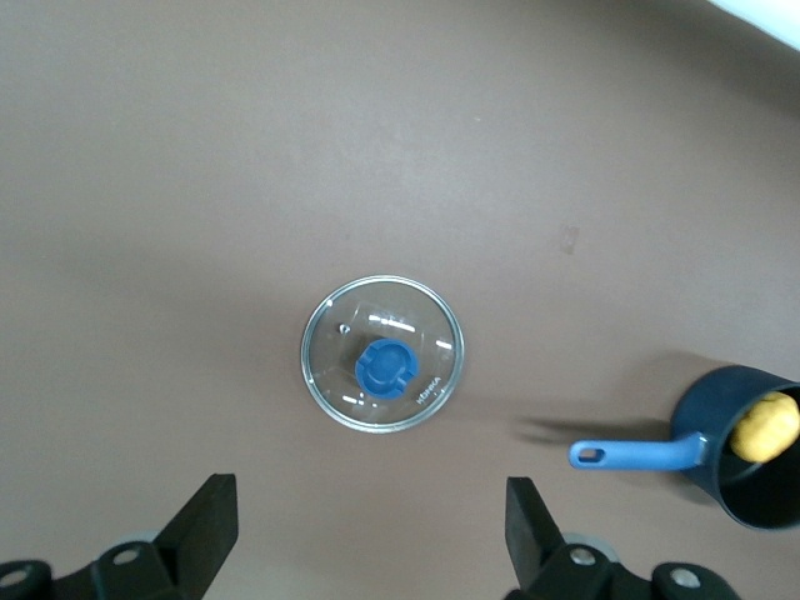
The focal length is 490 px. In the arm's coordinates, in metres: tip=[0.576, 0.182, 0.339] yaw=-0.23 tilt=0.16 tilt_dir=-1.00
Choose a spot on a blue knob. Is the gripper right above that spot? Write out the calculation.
Blue knob: at (388, 365)
Going straight down, the gripper lands at: (354, 300)
Gap right in the image ≈ 0.029 m
Gap up in the image ≈ -0.057 m
Image right, in the arm's axes = (cos(yaw), sin(yaw)) = (cos(-0.23), sin(-0.23)) = (0.974, -0.228)
Image up, in the arm's axes = (-sin(yaw), cos(yaw)) = (0.228, 0.974)
Move = gap right × image right + gap up × image up = 0.029 × (0.974, -0.228) + (-0.057) × (0.228, 0.974) = (0.015, -0.062) m
New position = tip + move = (0.576, 0.182) + (0.015, -0.062) = (0.591, 0.120) m
Distance to move = √(0.015² + (-0.062)²) = 0.064 m
Lined up (within 0.02 m)? 0.064 ≥ 0.02, so no
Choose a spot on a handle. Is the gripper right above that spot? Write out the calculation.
Handle: at (676, 455)
Going straight down, the gripper lands at: (354, 300)
Gap right in the image ≈ 0.310 m
Gap up in the image ≈ -0.154 m
Image right, in the arm's axes = (cos(yaw), sin(yaw)) = (cos(-0.23), sin(-0.23)) = (0.974, -0.228)
Image up, in the arm's axes = (-sin(yaw), cos(yaw)) = (0.228, 0.974)
Move = gap right × image right + gap up × image up = 0.310 × (0.974, -0.228) + (-0.154) × (0.228, 0.974) = (0.267, -0.221) m
New position = tip + move = (0.576, 0.182) + (0.267, -0.221) = (0.843, -0.039) m
Distance to move = √(0.267² + (-0.221)²) = 0.347 m
Lined up (within 0.02 m)? 0.347 ≥ 0.02, so no
